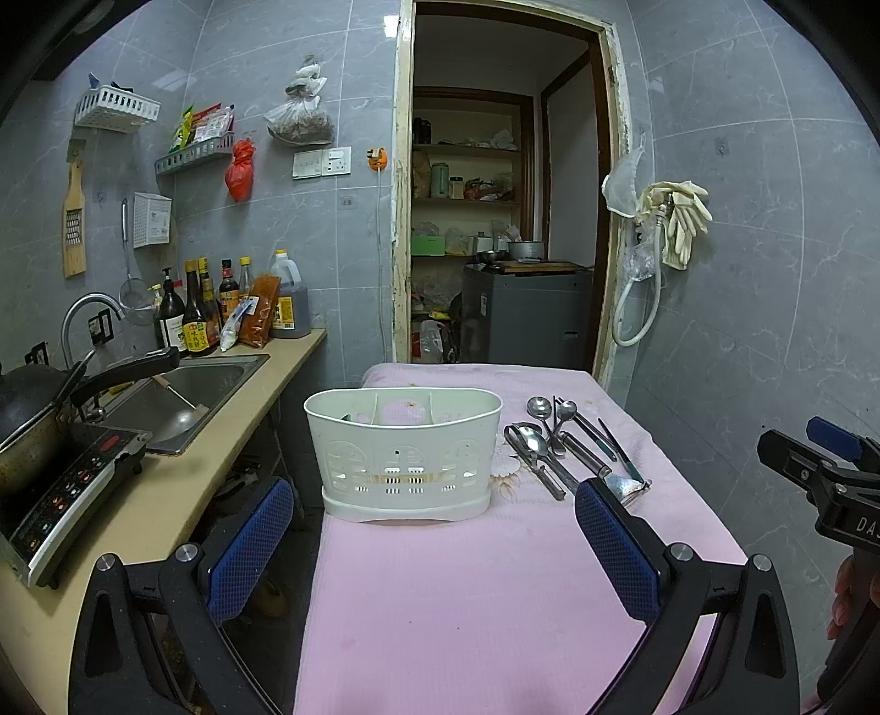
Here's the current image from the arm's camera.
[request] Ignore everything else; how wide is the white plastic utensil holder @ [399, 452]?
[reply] around 17.1 cm
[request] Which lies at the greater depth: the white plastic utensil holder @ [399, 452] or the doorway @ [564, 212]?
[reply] the doorway
